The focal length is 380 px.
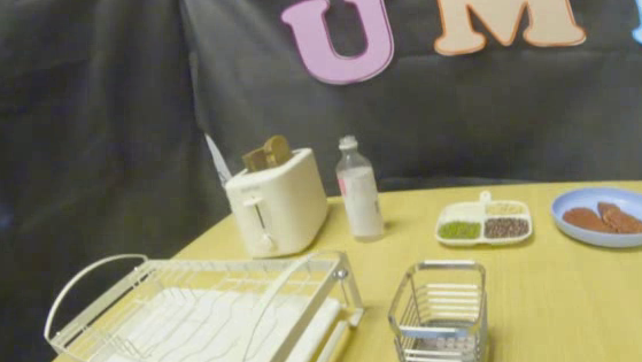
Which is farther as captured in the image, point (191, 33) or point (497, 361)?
point (191, 33)

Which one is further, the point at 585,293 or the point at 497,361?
the point at 585,293

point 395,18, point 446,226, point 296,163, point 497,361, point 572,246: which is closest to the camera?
point 497,361

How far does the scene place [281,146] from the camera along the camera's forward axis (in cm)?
72.3

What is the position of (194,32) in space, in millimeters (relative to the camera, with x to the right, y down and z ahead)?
(-444, -570, 1103)

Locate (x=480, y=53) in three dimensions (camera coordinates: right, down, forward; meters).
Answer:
(0.332, -0.352, 0.764)

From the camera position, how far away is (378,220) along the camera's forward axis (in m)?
0.64

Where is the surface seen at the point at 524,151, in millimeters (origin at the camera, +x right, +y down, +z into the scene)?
(459, -98, 783)

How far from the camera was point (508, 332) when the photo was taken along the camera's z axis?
1.087ft

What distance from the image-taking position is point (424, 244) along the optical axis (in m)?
0.58

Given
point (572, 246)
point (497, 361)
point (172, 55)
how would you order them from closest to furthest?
point (497, 361) → point (572, 246) → point (172, 55)

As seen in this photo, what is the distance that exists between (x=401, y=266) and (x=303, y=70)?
68.4 centimetres

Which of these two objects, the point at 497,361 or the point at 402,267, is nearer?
the point at 497,361

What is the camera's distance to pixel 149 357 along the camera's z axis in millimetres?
452

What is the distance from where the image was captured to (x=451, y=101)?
831 millimetres

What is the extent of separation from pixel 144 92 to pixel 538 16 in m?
1.04

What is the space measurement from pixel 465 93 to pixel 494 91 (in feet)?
0.22

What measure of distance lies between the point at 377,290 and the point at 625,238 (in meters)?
0.36

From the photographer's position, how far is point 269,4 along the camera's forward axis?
96.1 centimetres

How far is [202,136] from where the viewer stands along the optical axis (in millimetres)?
1193

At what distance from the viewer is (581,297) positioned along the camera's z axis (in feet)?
1.12

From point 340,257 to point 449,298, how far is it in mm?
142

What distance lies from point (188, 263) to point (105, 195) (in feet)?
1.66
